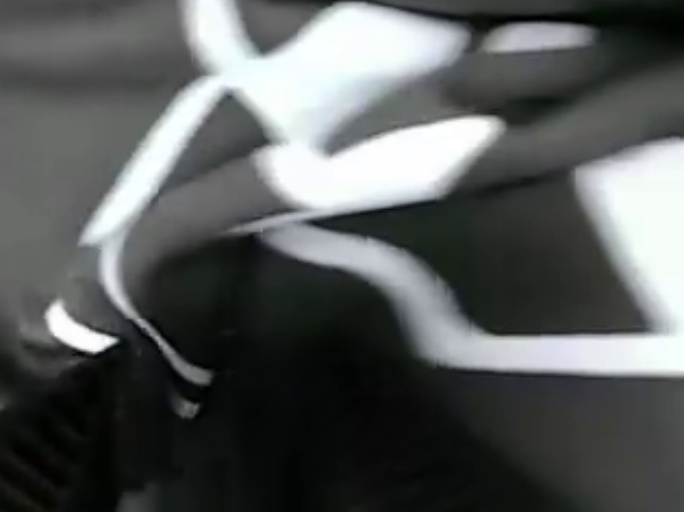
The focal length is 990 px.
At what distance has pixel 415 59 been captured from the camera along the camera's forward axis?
11.9 cm

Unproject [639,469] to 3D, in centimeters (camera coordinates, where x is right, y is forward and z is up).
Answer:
(3.8, 13.6, -2.7)

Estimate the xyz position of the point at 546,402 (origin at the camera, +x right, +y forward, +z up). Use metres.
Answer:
(0.026, 0.133, -0.019)

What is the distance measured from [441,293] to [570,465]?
29mm

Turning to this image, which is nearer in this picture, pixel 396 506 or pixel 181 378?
pixel 396 506

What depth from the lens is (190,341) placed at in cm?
13.3

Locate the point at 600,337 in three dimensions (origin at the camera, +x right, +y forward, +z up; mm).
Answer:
(32, 129, -10)

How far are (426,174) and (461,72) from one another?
1.2cm

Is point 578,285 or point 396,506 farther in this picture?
point 578,285

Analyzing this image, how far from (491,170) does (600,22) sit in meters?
0.021

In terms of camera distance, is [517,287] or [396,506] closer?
[396,506]

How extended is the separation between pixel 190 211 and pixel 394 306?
1.17 inches

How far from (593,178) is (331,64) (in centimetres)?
3.4

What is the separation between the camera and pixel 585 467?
0.136m

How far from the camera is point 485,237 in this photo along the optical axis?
0.125 m

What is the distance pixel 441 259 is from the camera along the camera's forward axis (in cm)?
12.6

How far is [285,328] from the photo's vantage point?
13.2 cm

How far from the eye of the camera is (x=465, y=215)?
4.88 inches

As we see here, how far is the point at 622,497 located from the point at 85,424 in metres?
0.072

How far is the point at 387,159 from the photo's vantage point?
11.8 cm

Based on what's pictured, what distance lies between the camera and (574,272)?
4.95 inches
